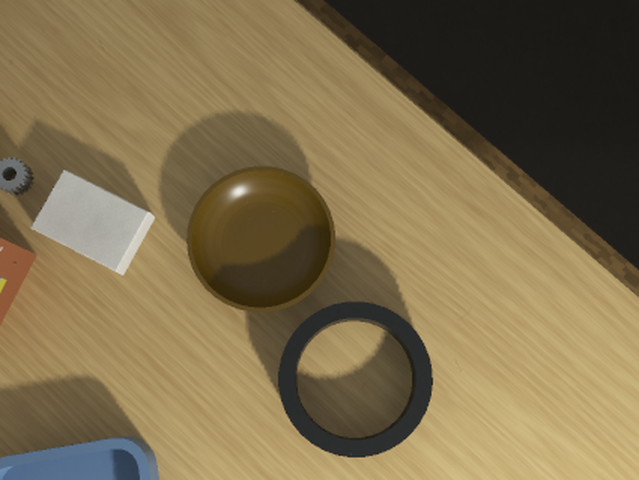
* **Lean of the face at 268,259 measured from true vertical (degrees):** 90
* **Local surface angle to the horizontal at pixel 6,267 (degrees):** 90
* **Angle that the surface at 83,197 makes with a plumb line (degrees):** 90
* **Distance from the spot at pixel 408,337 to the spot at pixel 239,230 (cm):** 13.3
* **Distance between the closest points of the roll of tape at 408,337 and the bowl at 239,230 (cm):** 1.2
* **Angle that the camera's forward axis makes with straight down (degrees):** 11
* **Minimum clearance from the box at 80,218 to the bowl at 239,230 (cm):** 2.7
